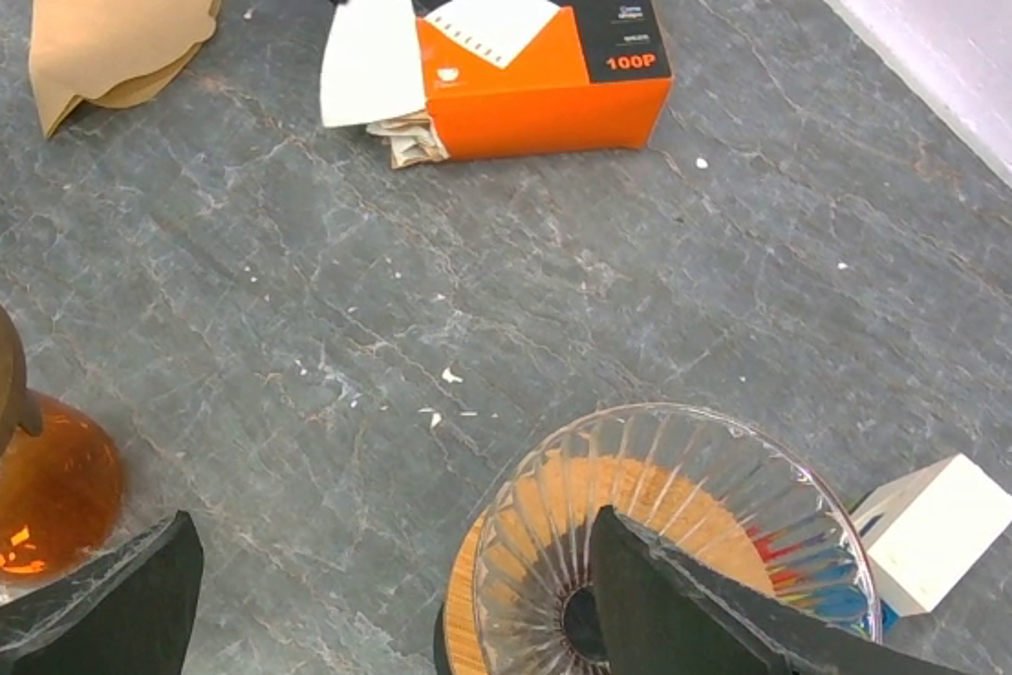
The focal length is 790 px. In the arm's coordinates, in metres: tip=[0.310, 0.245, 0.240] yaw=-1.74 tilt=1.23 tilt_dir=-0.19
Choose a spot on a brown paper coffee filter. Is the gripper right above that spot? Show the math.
Brown paper coffee filter: pixel (112, 46)
Going straight down, the gripper lands at: (374, 645)
Gap right in the picture ≈ -0.159 m
Gap up in the picture ≈ 0.341 m
Picture right, in the arm's axes = (cos(yaw), sin(yaw)) = (cos(-1.74), sin(-1.74)) = (-0.168, -0.986)
Picture up, in the arm's axes = (-sin(yaw), cos(yaw)) = (0.986, -0.168)
Move = gap right × picture right + gap up × picture up = -0.159 × (-0.168, -0.986) + 0.341 × (0.986, -0.168) = (0.363, 0.099) m
Target = tip + move = (0.310, 0.245) + (0.363, 0.099) = (0.673, 0.344) m
Distance to move = √(0.363² + 0.099²) = 0.376 m
Lined up (within 0.02 m)? 0.376 ≥ 0.02, so no
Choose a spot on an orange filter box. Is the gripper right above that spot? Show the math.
Orange filter box: pixel (495, 77)
Going straight down, the gripper lands at: (374, 645)
Gap right in the picture ≈ 0.059 m
Gap up in the picture ≈ 0.281 m
Picture right, in the arm's axes = (cos(yaw), sin(yaw)) = (cos(-1.74), sin(-1.74)) = (-0.168, -0.986)
Picture up, in the arm's axes = (-sin(yaw), cos(yaw)) = (0.986, -0.168)
Move = gap right × picture right + gap up × picture up = 0.059 × (-0.168, -0.986) + 0.281 × (0.986, -0.168) = (0.267, -0.105) m
Target = tip + move = (0.310, 0.245) + (0.267, -0.105) = (0.577, 0.140) m
Distance to move = √(0.267² + (-0.105)²) = 0.287 m
Lined up (within 0.02 m)? 0.287 ≥ 0.02, so no
